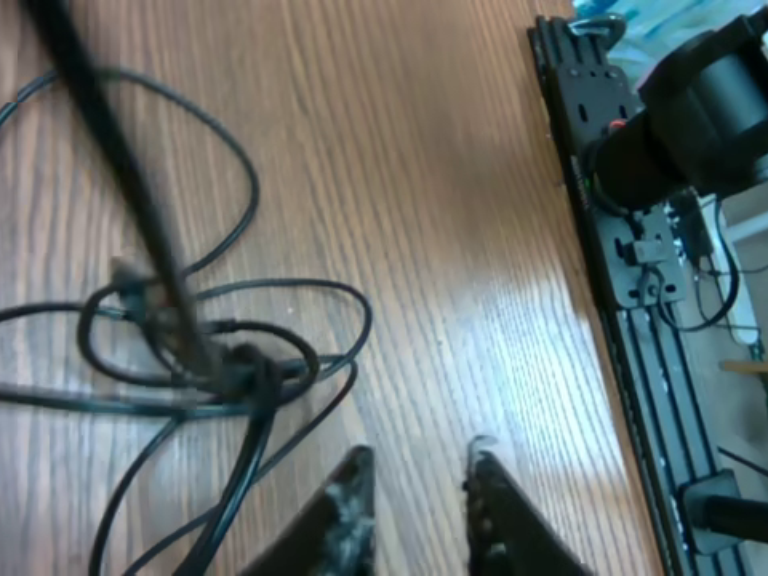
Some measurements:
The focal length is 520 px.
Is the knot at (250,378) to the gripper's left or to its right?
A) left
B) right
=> A)
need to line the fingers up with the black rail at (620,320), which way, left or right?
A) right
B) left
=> A)
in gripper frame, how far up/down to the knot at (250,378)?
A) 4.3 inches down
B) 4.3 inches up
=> A)
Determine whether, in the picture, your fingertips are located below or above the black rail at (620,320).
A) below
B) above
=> A)
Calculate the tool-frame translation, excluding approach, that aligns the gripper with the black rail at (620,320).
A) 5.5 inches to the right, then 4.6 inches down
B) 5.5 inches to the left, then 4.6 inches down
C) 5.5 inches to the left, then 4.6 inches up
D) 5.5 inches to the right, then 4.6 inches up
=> A)
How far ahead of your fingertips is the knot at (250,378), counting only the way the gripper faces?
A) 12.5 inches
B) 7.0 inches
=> B)
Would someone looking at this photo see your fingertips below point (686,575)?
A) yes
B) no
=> B)
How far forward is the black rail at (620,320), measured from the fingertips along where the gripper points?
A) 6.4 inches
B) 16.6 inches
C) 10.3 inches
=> C)
